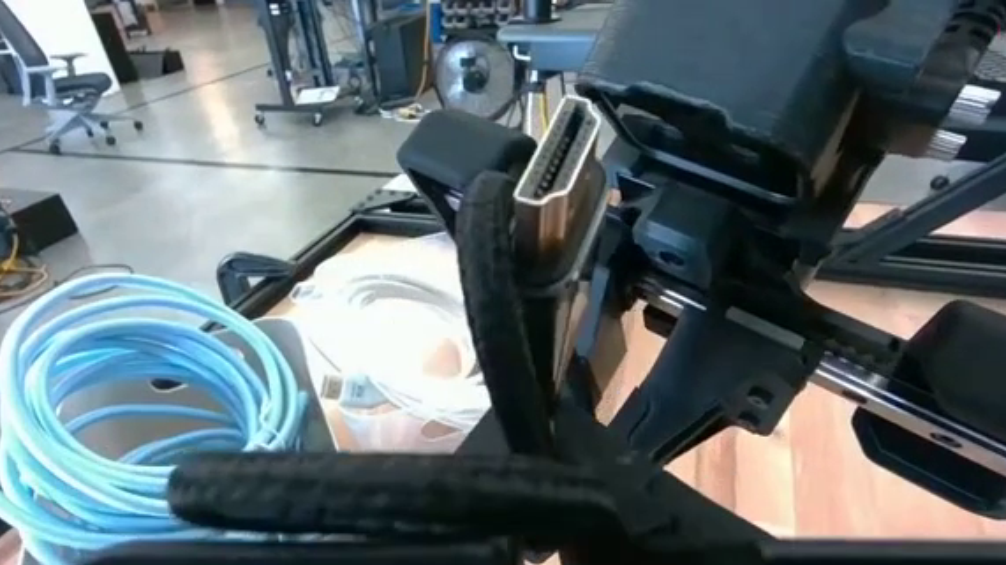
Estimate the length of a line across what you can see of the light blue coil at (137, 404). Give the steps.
True span ≈ 16.0 cm
Edge pixels: (25, 544), (219, 304)
Span in the image = √((219 - 25)² + (544 - 304)²) = 309 px
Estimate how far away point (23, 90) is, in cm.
465.1
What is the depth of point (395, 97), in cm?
443.7
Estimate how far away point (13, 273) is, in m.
2.775
